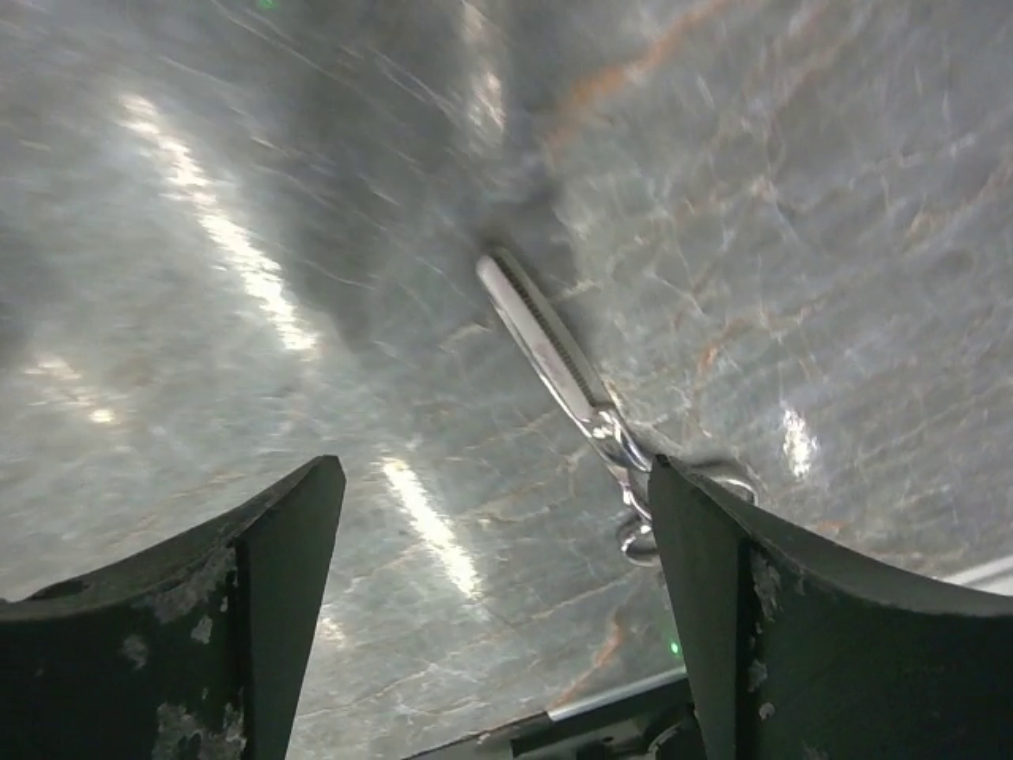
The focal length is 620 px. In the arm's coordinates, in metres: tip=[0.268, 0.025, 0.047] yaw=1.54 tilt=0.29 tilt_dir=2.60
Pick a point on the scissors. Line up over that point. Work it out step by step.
Scissors: pixel (523, 307)
Going straight down, the gripper lands at: (475, 374)
Offset right in the picture ≈ 0.013 m
Offset up in the picture ≈ 0.021 m
Picture right, in the arm's axes = (cos(yaw), sin(yaw)) = (cos(1.54), sin(1.54)) = (0.031, 1.000)
Picture up, in the arm's axes = (-sin(yaw), cos(yaw)) = (-1.000, 0.031)
Move = offset right * picture right + offset up * picture up = 0.013 * (0.031, 1.000) + 0.021 * (-1.000, 0.031) = (-0.021, 0.014) m
Target = tip + move = (0.268, 0.025) + (-0.021, 0.014) = (0.247, 0.039) m
Distance to move = sqrt((-0.021)^2 + 0.014^2) = 0.025 m
Already lined up (within 0.02 m)? 0.025 >= 0.02, so no
